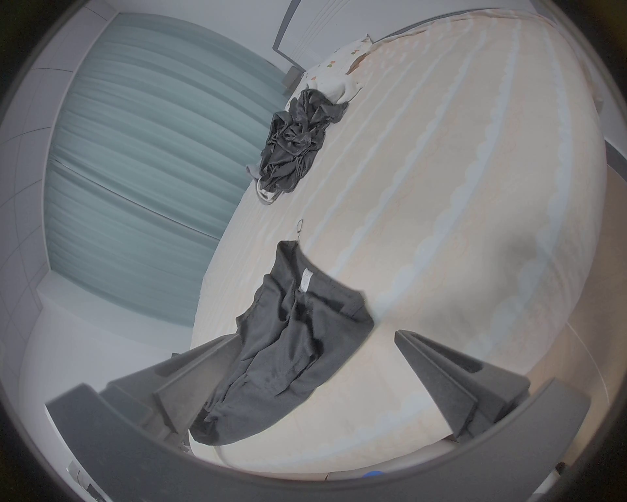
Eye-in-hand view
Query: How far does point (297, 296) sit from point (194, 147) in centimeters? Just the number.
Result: 166.3
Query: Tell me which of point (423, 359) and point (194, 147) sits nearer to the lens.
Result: point (423, 359)
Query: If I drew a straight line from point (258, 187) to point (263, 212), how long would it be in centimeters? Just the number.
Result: 8.3
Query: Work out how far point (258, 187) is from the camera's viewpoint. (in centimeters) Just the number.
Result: 49.2
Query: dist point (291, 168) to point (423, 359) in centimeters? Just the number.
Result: 43.0
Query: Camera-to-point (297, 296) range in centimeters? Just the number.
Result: 22.1
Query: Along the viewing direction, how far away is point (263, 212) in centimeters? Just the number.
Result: 53.4
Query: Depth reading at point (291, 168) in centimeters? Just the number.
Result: 39.2
